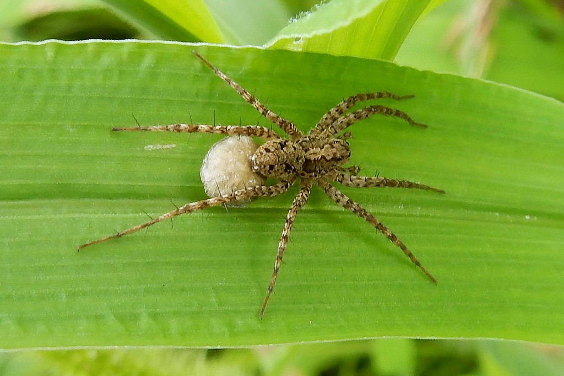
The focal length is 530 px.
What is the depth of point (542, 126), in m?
0.036
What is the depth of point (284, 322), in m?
0.030
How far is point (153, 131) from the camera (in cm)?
3.2
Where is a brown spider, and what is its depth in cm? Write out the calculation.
Pixel: (296, 165)
Edge pixels: (81, 247), (442, 190)
Apparent span = sqrt((442 - 81)**2 + (247 - 190)**2) = 365 px
True span ~ 2.5 cm
Depth = focal length * true span / apparent span = 530 * 2.5 / 365 = 3.6 cm
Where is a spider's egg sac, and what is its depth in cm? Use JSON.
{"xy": [230, 168], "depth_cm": 3.4}
